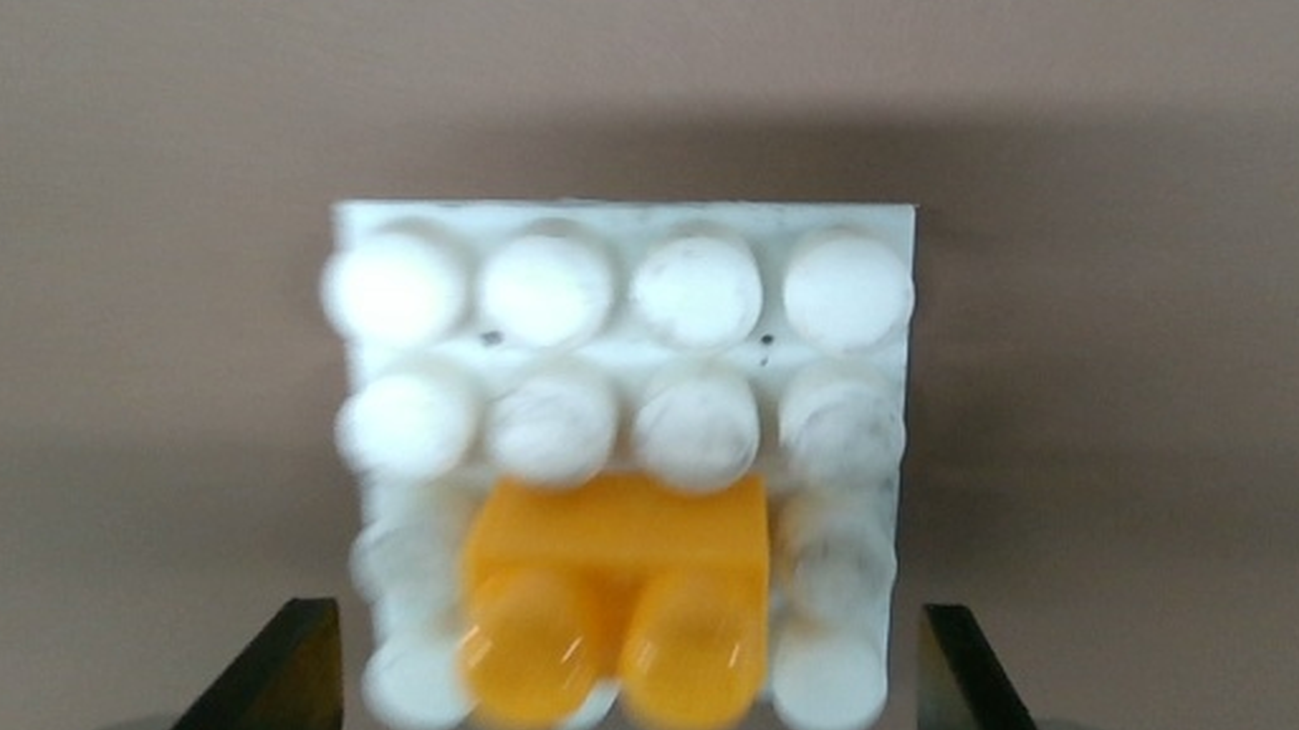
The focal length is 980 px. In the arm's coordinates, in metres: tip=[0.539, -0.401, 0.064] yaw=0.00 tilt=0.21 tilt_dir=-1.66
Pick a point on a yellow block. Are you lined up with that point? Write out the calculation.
Yellow block: pixel (617, 612)
Going straight down, the gripper lands at: (643, 547)
Gap right in the image ~ -0.005 m
Gap up in the image ~ -0.011 m
Image right, in the arm's axes = (cos(yaw), sin(yaw)) = (cos(0.00), sin(0.00)) = (1.000, 0.000)
Image up, in the arm's axes = (-sin(yaw), cos(yaw)) = (0.000, 1.000)
Move = gap right * image right + gap up * image up = -0.005 * (1.000, 0.000) + (-0.011) * (0.000, 1.000) = (-0.005, -0.011) m
New position = tip + move = (0.539, -0.401) + (-0.005, -0.011) = (0.534, -0.412) m
Distance to move = sqrt((-0.005)**2 + (-0.011)**2) = 0.012 m
Lined up (within 0.02 m)? 0.012 < 0.02, so yes
